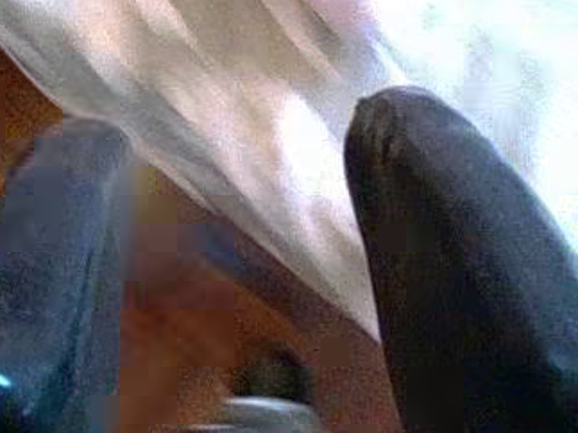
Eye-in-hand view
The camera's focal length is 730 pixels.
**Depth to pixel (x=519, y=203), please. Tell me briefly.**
Depth: 0.070 meters.

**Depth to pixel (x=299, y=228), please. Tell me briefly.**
Depth: 0.315 meters.

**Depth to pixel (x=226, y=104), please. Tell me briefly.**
Depth: 0.277 meters.

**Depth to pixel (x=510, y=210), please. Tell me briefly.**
Depth: 0.068 meters.

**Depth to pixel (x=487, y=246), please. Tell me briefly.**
Depth: 0.066 meters.

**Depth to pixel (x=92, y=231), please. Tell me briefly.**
Depth: 0.067 meters.

